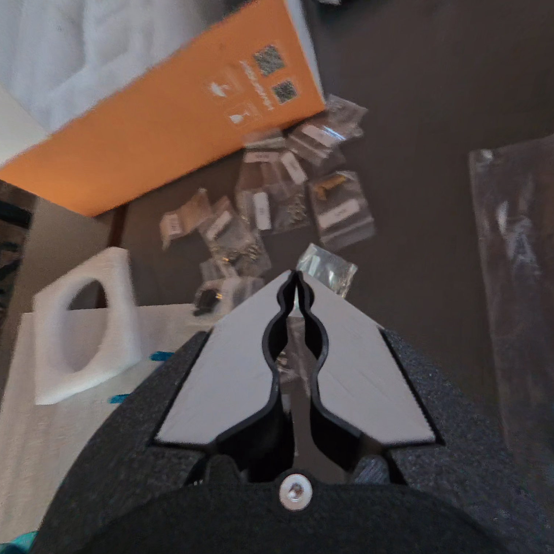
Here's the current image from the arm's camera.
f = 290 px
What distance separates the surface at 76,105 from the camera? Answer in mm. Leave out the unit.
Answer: 293
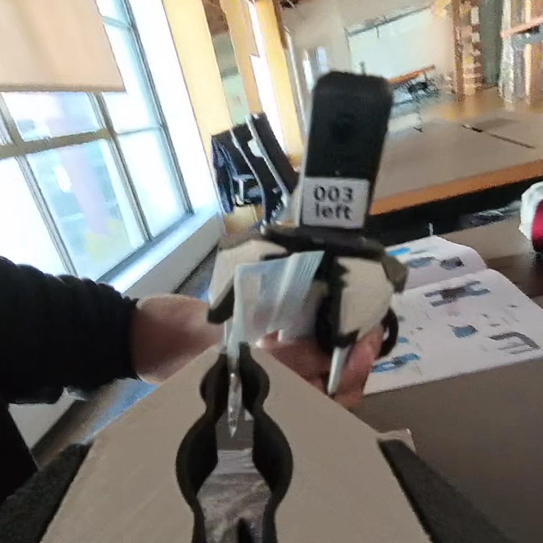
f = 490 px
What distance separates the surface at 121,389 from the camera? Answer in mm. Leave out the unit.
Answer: 2463
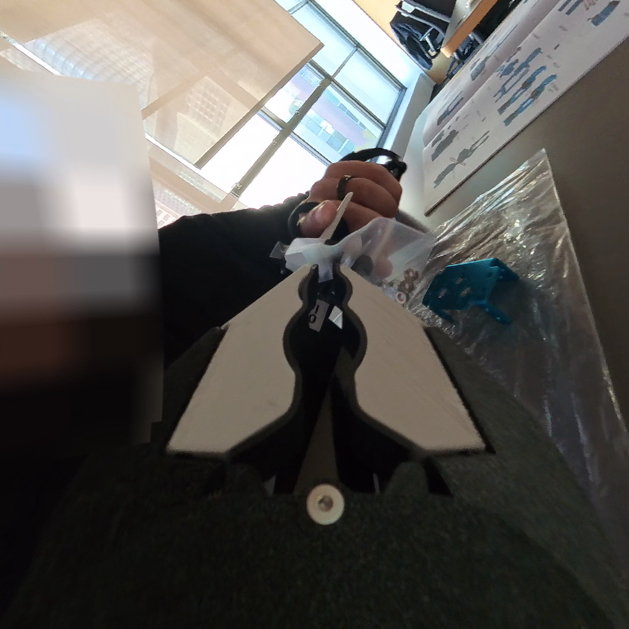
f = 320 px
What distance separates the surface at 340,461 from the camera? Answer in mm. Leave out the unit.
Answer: 257
